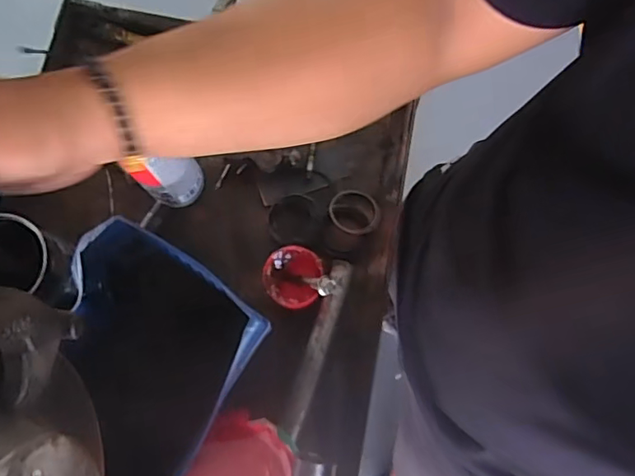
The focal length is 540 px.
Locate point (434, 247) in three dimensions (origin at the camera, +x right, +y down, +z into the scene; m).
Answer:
(0.099, 0.008, 0.453)

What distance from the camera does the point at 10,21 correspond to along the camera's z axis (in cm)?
136.1

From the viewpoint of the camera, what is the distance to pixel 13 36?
1392 millimetres

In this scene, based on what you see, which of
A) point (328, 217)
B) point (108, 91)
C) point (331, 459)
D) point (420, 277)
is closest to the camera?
point (108, 91)

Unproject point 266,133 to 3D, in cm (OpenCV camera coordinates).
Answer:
(-3.1, -6.5, 33.7)

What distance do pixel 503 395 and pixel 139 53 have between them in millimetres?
331

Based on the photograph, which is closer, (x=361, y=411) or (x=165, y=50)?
(x=165, y=50)

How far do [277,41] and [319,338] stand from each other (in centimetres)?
36.0

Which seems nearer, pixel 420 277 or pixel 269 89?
pixel 269 89

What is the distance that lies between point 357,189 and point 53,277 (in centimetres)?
34.7

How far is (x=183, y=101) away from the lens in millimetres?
288

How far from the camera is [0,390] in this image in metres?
0.251

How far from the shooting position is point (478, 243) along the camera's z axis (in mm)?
403

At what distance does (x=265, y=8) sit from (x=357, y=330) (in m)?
0.369

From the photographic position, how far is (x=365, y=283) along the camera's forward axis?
0.609 m

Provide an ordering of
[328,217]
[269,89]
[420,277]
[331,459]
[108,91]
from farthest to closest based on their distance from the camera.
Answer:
[328,217], [331,459], [420,277], [269,89], [108,91]

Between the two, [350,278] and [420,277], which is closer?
[420,277]

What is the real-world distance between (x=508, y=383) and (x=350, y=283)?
0.249m

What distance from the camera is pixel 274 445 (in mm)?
551

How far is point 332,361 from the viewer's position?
583mm

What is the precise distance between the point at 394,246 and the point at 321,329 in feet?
0.421

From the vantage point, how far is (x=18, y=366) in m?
0.253

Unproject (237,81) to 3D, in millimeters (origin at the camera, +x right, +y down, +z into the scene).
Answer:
(-44, -87, 301)
